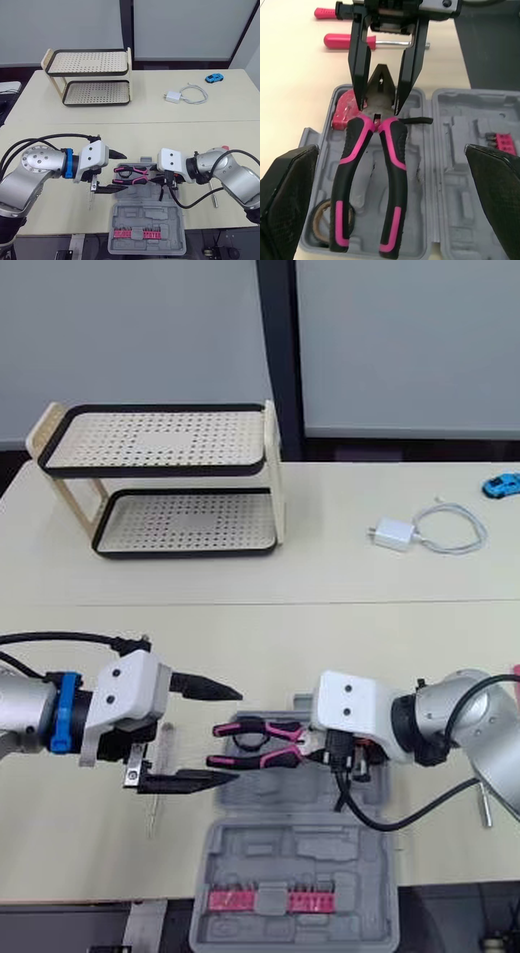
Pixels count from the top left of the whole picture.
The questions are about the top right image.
Is the tape roll seen at <318, 222> nearer to the camera than the point at <412, 180>, or the other way round?

the tape roll seen at <318, 222>

What distance separates the point at <297, 227> from the camera, in cm?

7.1 centimeters

From this vantage point, how far off is the point at <420, 112>, in cm?

26.0 centimeters

What distance separates the point at <431, 122> from the camera, in cm?

23.6 centimeters

